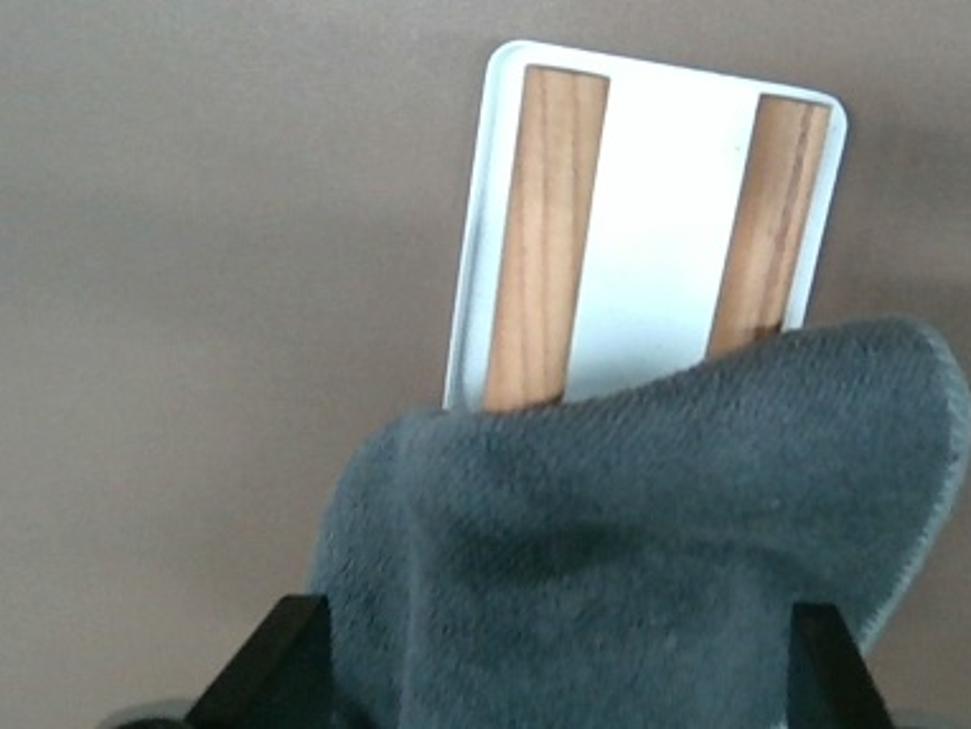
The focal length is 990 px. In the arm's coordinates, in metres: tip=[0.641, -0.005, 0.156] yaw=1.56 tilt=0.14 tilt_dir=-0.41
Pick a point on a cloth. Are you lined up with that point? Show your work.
Cloth: at (565, 585)
Going straight down, the gripper lands at: (576, 582)
Gap right in the image ≈ -0.002 m
Gap up in the image ≈ 0.000 m
Image right, in the arm's axes = (cos(yaw), sin(yaw)) = (cos(1.56), sin(1.56)) = (0.011, 1.000)
Image up, in the arm's axes = (-sin(yaw), cos(yaw)) = (-1.000, 0.011)
Move = gap right × image right + gap up × image up = -0.002 × (0.011, 1.000) + 0.000 × (-1.000, 0.011) = (0.000, -0.002) m
Goal = tip + move = (0.641, -0.005) + (0.000, -0.002) = (0.641, -0.007) m
Length of the move = √(0.000² + (-0.002)²) = 0.002 m
Lined up (within 0.02 m)? 0.002 < 0.02, so yes
